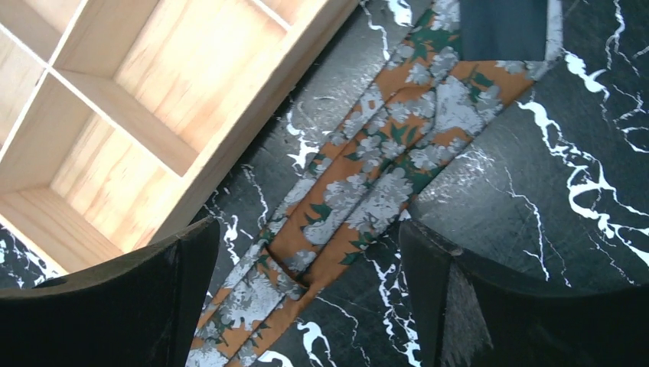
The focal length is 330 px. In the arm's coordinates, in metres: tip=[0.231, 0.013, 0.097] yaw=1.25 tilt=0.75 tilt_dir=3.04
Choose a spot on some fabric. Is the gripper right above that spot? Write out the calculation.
Fabric: at (433, 99)
Going straight down, the gripper lands at: (334, 196)
Error right in the image: about 0.062 m
Error up in the image: about 0.062 m
Image right, in the arm's axes = (cos(yaw), sin(yaw)) = (cos(1.25), sin(1.25)) = (0.315, 0.949)
Image up, in the arm's axes = (-sin(yaw), cos(yaw)) = (-0.949, 0.315)
Move = error right * image right + error up * image up = 0.062 * (0.315, 0.949) + 0.062 * (-0.949, 0.315) = (-0.039, 0.078) m
Goal = tip + move = (0.231, 0.013) + (-0.039, 0.078) = (0.192, 0.091) m
Distance to move = sqrt((-0.039)^2 + 0.078^2) = 0.087 m
Lined up (within 0.02 m)? 0.087 >= 0.02, so no
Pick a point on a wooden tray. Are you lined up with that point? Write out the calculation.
Wooden tray: at (147, 82)
Going straight down, the gripper lands at: (334, 196)
Error right in the image: about -0.136 m
Error up in the image: about 0.080 m
Image right, in the arm's axes = (cos(yaw), sin(yaw)) = (cos(1.25), sin(1.25)) = (0.315, 0.949)
Image up, in the arm's axes = (-sin(yaw), cos(yaw)) = (-0.949, 0.315)
Move = error right * image right + error up * image up = -0.136 * (0.315, 0.949) + 0.080 * (-0.949, 0.315) = (-0.119, -0.104) m
Goal = tip + move = (0.231, 0.013) + (-0.119, -0.104) = (0.112, -0.091) m
Distance to move = sqrt((-0.119)^2 + (-0.104)^2) = 0.158 m
Lined up (within 0.02 m)? 0.158 >= 0.02, so no
